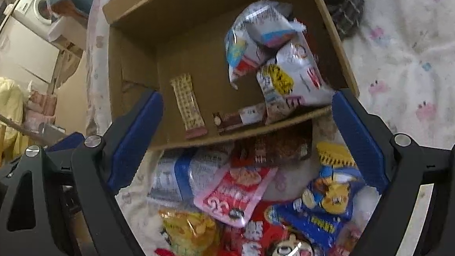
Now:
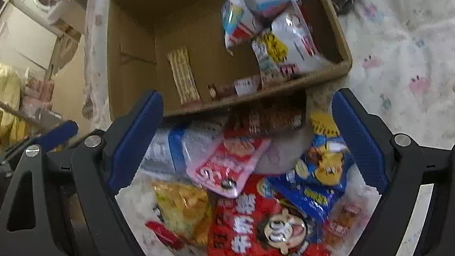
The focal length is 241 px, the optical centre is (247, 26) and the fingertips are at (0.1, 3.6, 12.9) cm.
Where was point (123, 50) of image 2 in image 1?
[124, 76]
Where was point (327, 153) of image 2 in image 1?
[333, 184]
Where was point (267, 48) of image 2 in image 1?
[272, 80]
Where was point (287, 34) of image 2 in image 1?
[292, 66]
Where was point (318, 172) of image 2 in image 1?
[325, 202]
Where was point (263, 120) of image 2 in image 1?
[269, 149]
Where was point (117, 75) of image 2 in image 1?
[119, 101]
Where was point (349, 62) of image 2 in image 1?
[355, 89]
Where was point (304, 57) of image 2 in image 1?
[310, 89]
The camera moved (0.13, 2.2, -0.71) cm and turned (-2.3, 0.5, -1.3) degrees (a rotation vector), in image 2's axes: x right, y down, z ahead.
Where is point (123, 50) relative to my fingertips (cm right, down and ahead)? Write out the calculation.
Same point in image 1: (124, 76)
Lens distortion: too large to triangulate
Estimated depth ~ 31.4 cm
Right of the camera ~ -18.0 cm
Down from the camera ~ 3.4 cm
From the fingertips = (right, down, depth) - fingertips = (-18.0, 3.4, 31.4) - (0.1, 3.6, 12.9) = (-18.1, -0.2, 18.5) cm
If I closed now, would that point be between the fingertips? no
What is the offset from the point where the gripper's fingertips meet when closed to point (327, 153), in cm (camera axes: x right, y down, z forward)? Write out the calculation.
Same point in image 1: (333, 184)
Lens distortion: too large to triangulate
Estimated depth ~ 17.8 cm
Right of the camera ~ 6.9 cm
Down from the camera ~ 10.9 cm
From the fingertips = (right, down, depth) - fingertips = (6.9, 10.9, 17.8) - (0.1, 3.6, 12.9) = (6.8, 7.3, 4.9) cm
If I closed now, would that point be between the fingertips? no
